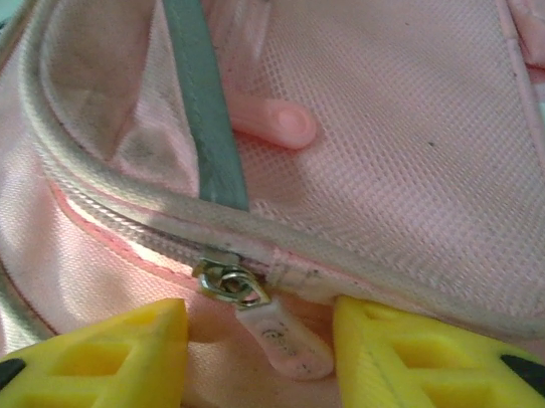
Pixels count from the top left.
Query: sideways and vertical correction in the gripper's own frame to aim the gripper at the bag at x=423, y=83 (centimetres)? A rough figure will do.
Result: The in-plane displacement from the gripper axis to the bag at x=423, y=83 amounts to 6 centimetres to the right and 4 centimetres up.
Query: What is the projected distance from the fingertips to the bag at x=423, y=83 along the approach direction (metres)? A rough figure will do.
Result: 0.06 metres from the fingertips.
